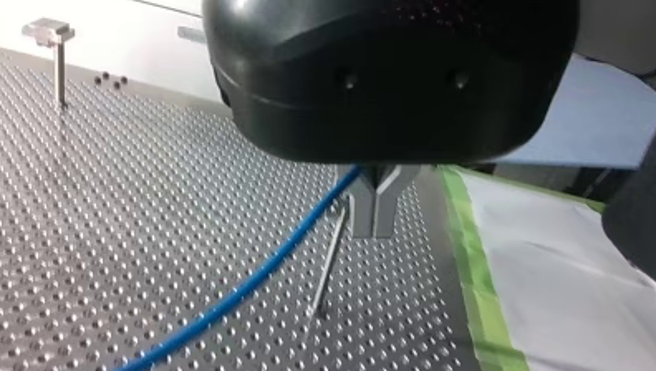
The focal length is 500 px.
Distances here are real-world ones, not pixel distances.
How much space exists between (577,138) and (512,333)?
22.86 inches

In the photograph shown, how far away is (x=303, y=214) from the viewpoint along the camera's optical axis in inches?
23.96

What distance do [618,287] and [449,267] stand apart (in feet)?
0.814

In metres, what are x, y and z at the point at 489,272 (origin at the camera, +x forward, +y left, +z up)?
(0.594, -0.192, -0.104)

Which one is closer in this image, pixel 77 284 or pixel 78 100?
pixel 77 284

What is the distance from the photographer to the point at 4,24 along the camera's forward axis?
1256mm

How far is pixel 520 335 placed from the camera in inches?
19.89

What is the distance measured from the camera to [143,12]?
124.9cm

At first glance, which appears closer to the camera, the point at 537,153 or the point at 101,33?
the point at 537,153

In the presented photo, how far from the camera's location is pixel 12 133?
0.608 meters

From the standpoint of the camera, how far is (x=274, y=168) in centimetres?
69.8

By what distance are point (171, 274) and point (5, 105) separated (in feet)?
1.283

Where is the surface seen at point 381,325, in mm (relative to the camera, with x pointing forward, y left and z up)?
(468, -51, -132)

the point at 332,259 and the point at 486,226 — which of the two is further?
the point at 486,226

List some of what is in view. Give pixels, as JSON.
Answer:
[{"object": "blue cable", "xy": [252, 277]}]

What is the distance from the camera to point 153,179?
1.946ft

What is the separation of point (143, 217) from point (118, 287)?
0.109 m

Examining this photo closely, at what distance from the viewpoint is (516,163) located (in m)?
0.905
